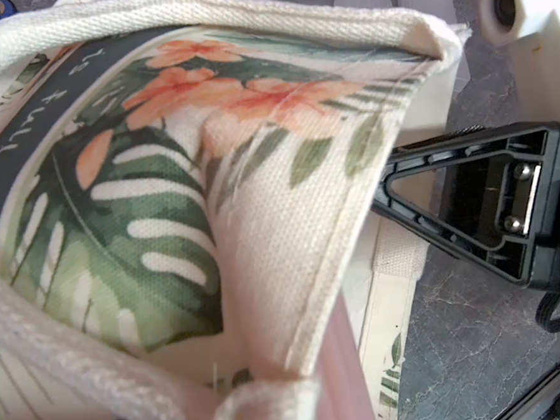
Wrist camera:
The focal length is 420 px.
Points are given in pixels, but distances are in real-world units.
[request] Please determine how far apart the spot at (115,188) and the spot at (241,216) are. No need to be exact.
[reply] 4 cm
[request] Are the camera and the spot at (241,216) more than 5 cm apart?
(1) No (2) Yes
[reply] 2
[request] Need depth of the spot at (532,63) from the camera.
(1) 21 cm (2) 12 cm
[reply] 1
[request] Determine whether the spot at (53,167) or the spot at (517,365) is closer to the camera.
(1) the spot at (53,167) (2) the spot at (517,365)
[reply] 1
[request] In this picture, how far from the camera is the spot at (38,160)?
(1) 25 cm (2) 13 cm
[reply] 2
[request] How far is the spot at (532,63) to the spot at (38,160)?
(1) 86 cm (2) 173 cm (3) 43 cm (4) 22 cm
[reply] 4
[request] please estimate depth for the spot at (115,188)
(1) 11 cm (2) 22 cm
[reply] 1
